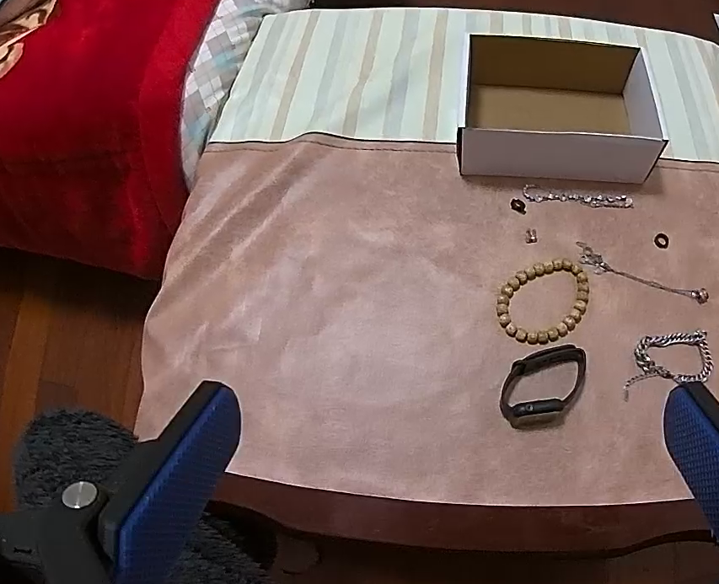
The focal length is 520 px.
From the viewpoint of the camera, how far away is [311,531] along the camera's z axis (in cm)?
36.6

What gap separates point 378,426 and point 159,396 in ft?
0.622

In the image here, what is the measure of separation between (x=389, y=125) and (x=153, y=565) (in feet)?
1.520

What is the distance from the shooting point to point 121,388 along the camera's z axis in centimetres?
90.5

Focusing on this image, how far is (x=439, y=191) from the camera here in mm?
451

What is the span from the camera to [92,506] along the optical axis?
0.244 feet

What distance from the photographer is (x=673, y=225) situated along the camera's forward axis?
40.1 centimetres

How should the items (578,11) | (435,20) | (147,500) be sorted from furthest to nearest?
(578,11)
(435,20)
(147,500)

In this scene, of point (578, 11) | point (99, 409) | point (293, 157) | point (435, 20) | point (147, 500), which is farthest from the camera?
point (578, 11)

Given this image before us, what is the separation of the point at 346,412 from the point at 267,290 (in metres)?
0.125

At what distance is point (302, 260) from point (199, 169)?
0.162m

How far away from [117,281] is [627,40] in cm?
99.3

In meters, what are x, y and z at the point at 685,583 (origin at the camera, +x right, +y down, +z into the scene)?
(0.497, 0.502, 0.623)

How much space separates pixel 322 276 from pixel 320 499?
0.182 metres

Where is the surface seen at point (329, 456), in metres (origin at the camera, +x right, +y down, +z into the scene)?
(-0.025, 0.126, 0.383)

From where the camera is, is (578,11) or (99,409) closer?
(99,409)

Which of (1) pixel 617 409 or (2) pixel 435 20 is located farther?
(2) pixel 435 20

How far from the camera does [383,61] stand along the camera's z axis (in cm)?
51.9

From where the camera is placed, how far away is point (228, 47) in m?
0.535

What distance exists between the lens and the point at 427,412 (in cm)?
38.3

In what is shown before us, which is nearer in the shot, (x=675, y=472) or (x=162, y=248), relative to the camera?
(x=675, y=472)

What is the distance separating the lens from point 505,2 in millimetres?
1126

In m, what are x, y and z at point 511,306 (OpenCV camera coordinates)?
(0.121, 0.013, 0.402)
